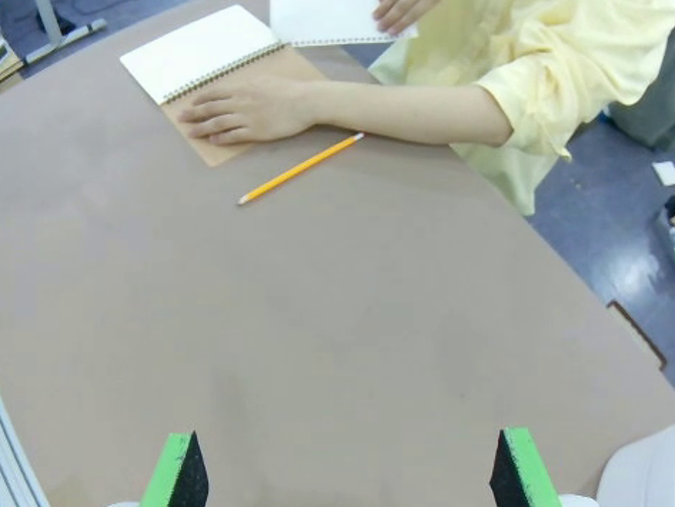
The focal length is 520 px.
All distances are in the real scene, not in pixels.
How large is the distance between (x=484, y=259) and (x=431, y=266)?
0.062 metres

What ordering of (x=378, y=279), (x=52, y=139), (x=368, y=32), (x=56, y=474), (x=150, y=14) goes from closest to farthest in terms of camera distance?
(x=56, y=474) → (x=378, y=279) → (x=52, y=139) → (x=368, y=32) → (x=150, y=14)

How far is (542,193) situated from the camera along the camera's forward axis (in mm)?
1753

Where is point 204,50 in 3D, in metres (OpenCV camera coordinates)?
(-0.193, -0.297, 0.701)

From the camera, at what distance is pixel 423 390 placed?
47.6cm

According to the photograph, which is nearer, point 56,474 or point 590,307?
point 56,474

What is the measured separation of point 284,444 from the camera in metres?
0.442

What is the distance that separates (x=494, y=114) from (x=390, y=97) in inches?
4.81

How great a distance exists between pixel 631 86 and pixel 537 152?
0.490ft

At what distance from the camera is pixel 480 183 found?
1.996 ft

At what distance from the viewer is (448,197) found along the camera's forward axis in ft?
1.948

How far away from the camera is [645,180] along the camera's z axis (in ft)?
6.049

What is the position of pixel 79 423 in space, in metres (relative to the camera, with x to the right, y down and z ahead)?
(-0.249, 0.157, 0.435)

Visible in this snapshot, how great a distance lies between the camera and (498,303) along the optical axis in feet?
1.734

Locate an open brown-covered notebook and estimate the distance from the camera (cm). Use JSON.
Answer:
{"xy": [203, 53], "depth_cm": 69.7}

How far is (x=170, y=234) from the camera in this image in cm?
54.4

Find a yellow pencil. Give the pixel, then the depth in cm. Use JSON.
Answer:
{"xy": [300, 167], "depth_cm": 59.4}

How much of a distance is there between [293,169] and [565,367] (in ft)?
1.222
